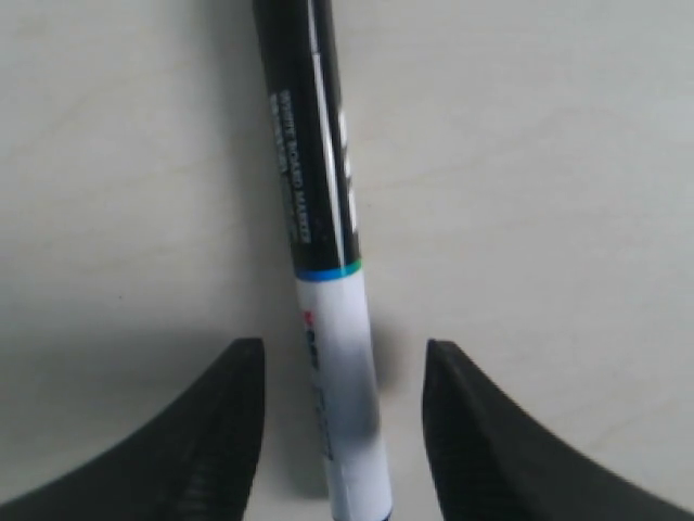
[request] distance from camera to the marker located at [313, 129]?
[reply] about 10.4 cm
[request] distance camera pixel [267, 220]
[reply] about 12.2 cm
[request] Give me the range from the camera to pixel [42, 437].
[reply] about 13.7 cm
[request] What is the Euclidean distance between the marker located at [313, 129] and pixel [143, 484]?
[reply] about 6.6 cm
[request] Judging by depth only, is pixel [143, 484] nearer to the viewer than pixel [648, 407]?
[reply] yes
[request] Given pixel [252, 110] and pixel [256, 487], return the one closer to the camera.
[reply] pixel [252, 110]
